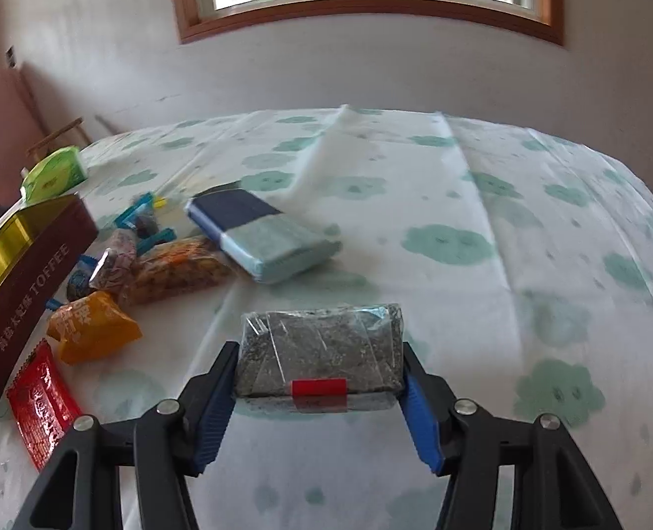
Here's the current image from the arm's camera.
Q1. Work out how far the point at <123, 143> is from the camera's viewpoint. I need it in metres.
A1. Somewhere near 0.520 m.

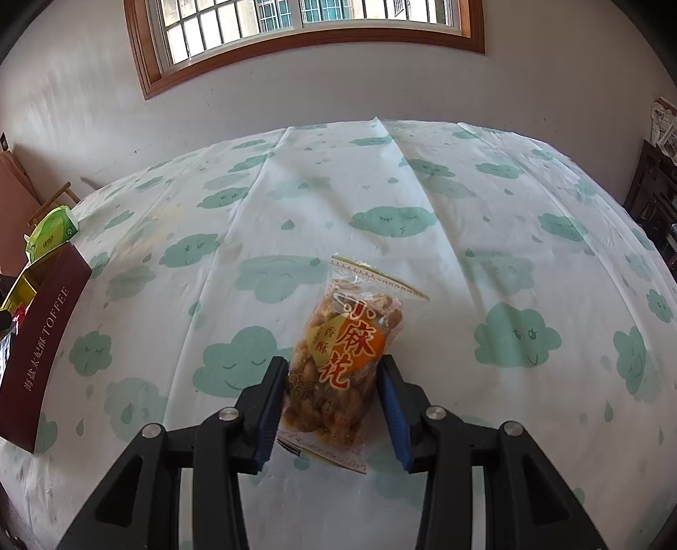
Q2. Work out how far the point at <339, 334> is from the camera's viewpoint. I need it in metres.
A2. Somewhere near 0.107 m.

